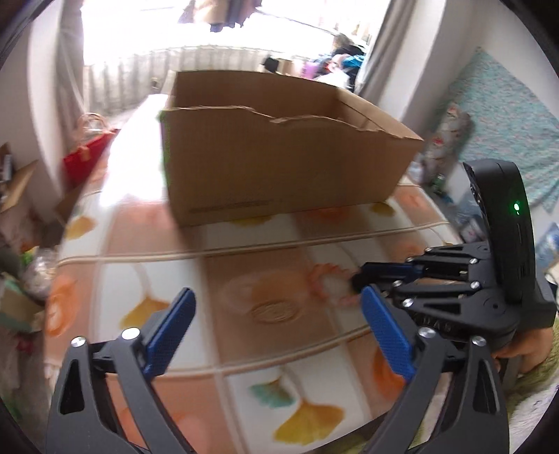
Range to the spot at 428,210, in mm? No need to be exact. 314
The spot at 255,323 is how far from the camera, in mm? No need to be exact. 150
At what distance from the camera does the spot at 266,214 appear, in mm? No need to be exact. 221
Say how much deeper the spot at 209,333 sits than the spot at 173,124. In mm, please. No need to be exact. 24
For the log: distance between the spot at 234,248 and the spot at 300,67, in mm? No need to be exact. 1407
